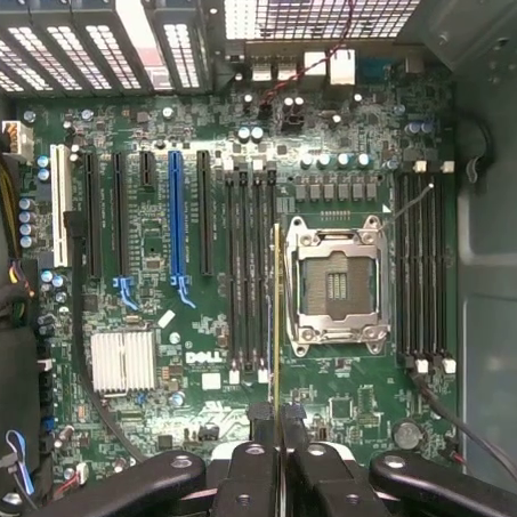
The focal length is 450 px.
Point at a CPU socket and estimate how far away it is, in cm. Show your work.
Position in the image: (337, 267)
Opposite edges: (335, 228), (338, 342)
Apparent span = sqrt((338 - 335)**2 + (342 - 228)**2) = 114 px
Real span ~ 8.4 cm
Distance from the camera = focal length * real span / apparent span = 450 * 8.4 / 114 = 33.2 cm
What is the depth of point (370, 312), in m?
0.334
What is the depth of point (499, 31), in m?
0.236
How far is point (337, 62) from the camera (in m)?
0.302
